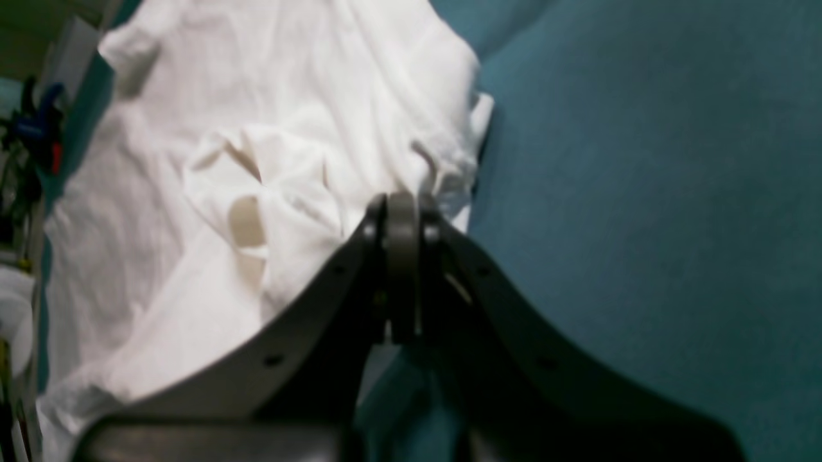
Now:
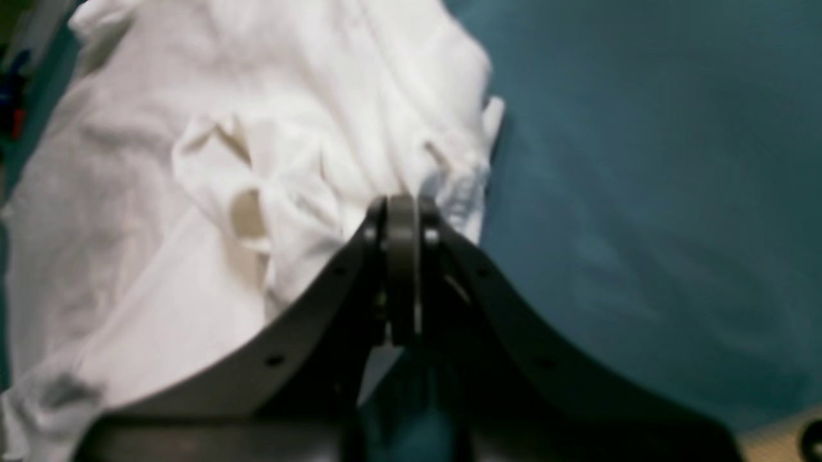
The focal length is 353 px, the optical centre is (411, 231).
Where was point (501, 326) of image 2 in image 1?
on the gripper
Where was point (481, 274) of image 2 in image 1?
on the gripper
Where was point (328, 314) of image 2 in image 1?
on the gripper
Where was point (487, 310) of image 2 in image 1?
on the gripper
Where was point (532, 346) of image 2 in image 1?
on the gripper
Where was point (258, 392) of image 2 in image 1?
on the gripper
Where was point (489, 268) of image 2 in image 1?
on the gripper
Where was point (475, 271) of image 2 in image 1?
on the gripper
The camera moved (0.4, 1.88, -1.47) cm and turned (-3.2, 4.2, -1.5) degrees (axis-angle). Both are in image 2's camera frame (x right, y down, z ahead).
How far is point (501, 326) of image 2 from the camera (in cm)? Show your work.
Same point in image 1: it moves with the camera, so can't triangulate
Depth ~ 6.5 cm
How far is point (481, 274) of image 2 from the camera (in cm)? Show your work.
Same point in image 1: it moves with the camera, so can't triangulate
Depth ~ 8.2 cm
